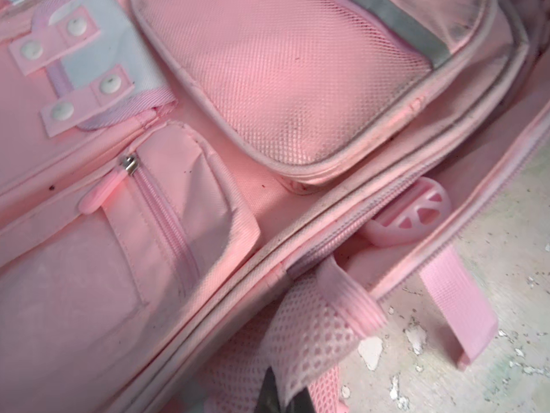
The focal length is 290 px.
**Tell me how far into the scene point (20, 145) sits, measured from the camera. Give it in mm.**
153 millimeters

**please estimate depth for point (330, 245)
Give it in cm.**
10.5 centimeters

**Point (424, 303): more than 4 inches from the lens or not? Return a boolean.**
true

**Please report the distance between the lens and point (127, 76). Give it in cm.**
15.7 centimeters

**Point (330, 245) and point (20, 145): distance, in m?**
0.165 meters

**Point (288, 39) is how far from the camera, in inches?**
5.7 inches

